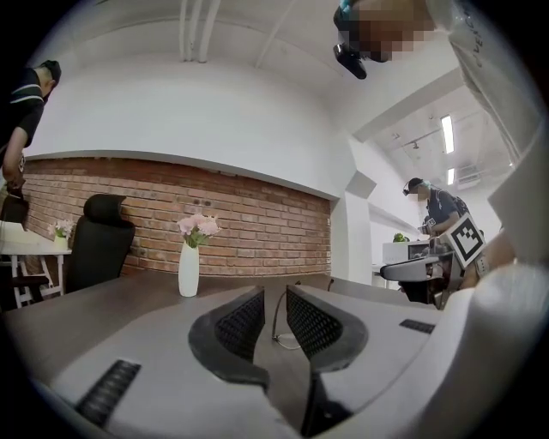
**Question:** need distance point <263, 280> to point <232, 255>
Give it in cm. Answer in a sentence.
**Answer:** The distance of point <263, 280> from point <232, 255> is about 25.5 centimetres.

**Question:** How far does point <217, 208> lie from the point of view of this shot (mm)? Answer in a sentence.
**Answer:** Looking through the camera, point <217, 208> is about 805 millimetres away.

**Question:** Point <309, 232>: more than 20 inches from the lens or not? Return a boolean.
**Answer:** true

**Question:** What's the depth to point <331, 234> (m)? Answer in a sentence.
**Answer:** The depth of point <331, 234> is 1.192 metres.

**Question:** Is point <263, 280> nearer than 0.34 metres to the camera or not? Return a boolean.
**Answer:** false

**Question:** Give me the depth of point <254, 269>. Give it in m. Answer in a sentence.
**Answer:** The distance from the camera to point <254, 269> is 0.834 metres.

